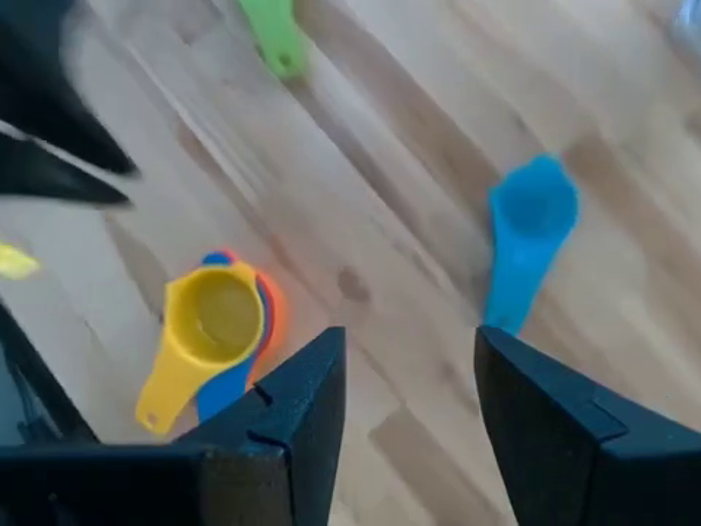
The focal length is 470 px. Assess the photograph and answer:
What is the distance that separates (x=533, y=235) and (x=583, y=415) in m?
0.321

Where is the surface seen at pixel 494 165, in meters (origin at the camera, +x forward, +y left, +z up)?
(0.387, -0.120, 0.081)

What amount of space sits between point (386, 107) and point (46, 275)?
335mm

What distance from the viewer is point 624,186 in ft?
1.218

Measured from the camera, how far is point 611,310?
0.364 meters

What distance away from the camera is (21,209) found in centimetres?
43.8

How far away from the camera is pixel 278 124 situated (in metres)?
0.415

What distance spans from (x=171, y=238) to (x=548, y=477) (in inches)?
15.60

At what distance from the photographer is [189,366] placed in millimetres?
340

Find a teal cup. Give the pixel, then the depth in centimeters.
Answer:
(530, 219), 36.8 centimeters

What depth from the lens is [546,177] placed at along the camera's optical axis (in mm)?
350

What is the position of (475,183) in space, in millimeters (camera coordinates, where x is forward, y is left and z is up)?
(387, -104, 66)

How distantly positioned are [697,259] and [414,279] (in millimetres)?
224

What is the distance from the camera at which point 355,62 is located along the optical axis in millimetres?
411

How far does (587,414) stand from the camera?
64mm

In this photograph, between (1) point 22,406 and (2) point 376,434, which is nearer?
(2) point 376,434

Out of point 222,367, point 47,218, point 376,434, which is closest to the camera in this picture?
point 222,367

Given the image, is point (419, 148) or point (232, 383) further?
point (419, 148)
